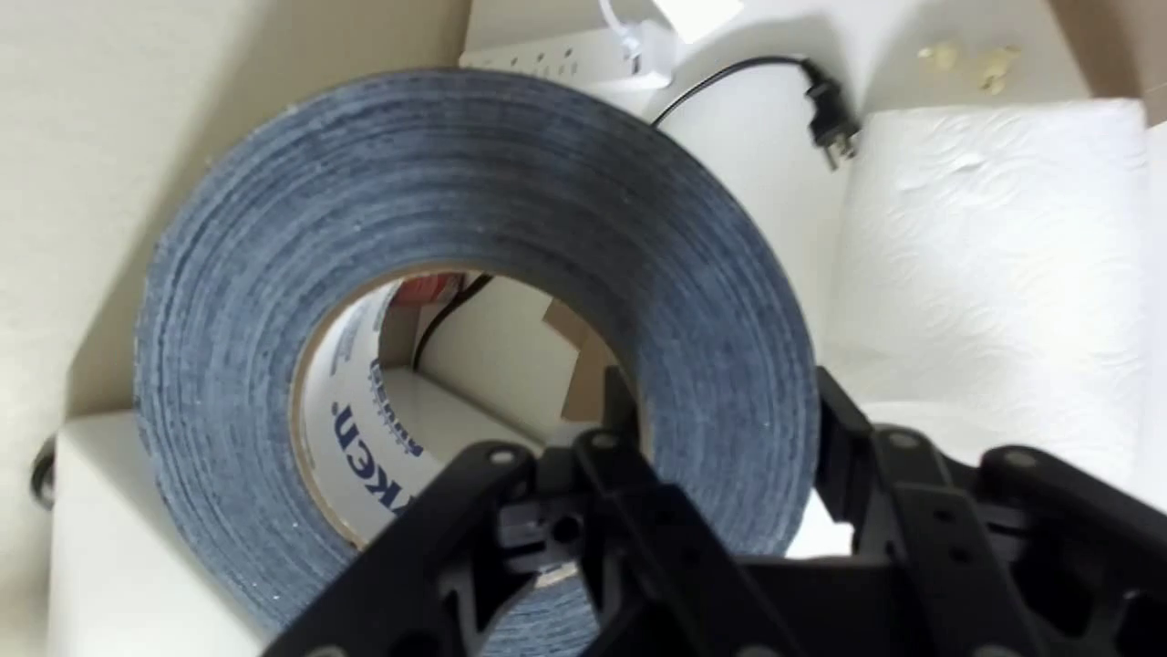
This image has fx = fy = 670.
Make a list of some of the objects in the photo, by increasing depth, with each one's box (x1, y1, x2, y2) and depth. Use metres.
- white paper towel: [822, 100, 1150, 485], 0.380 m
- white power strip: [460, 21, 677, 93], 0.503 m

